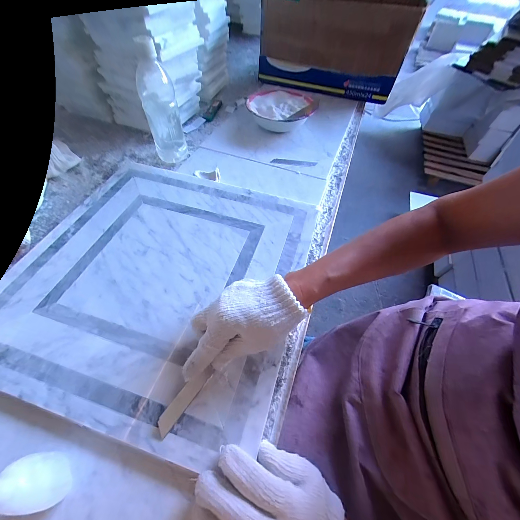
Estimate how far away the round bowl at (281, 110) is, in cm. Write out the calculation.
Edges: (246, 101), (316, 110)
Actual size ≈ 18.5 cm
Apparent size = √((316 - 246)² + (110 - 101)²) = 71 px
Focal length ≈ 240 px
Distance from the camera = focal length · actual size / apparent size = 240 · 18.5 / 71 = 62.5 cm
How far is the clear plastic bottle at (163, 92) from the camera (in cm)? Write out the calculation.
Edges: (142, 35), (174, 163)
Actual size ≈ 26.1 cm
Apparent size = √((174 - 142)² + (163 - 35)²) = 132 px
Distance from the camera = focal length · actual size / apparent size = 240 · 26.1 / 132 = 47.5 cm
